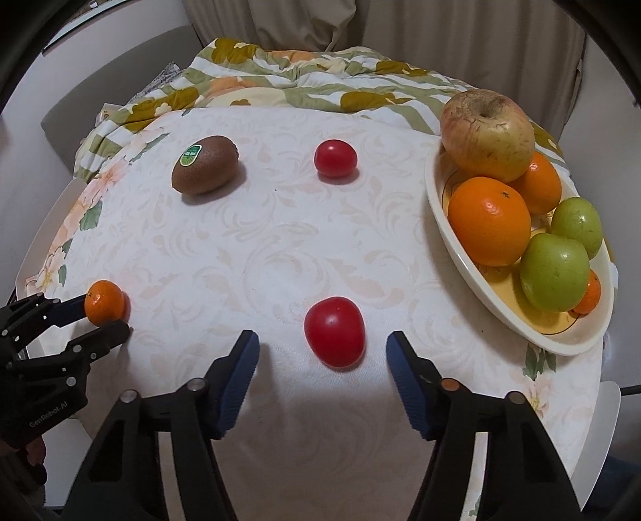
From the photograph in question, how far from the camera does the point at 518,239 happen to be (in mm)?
103

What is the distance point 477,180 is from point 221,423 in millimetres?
170

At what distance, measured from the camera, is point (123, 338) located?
0.131 metres

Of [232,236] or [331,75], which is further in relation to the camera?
[331,75]

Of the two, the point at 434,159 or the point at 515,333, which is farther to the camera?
the point at 434,159

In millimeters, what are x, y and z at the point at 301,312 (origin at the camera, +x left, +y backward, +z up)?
(12, -139, -22)

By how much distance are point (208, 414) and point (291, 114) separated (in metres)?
0.293

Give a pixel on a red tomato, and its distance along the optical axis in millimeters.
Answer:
[335, 337], 110 millimeters

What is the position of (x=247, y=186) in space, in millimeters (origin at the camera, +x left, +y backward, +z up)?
(61, -189, 72)

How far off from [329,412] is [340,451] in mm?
23

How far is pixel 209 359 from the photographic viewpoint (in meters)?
0.129

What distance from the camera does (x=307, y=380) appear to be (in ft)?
0.399

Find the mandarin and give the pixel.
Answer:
(105, 301)

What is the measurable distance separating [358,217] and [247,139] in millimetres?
157

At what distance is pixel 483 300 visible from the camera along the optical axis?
0.376 feet

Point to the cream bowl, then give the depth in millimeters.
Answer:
(461, 257), 109 millimeters

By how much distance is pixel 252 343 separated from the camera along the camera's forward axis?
0.110 metres

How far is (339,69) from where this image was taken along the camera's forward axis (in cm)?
70.8

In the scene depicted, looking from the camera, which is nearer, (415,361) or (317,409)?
(415,361)

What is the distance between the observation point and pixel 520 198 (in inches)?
4.20

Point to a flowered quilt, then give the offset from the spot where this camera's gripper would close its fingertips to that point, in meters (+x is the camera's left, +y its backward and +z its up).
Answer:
(301, 76), offset (0.073, -0.536, 0.736)

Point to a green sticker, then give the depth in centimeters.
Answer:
[190, 156], 15.8 centimeters
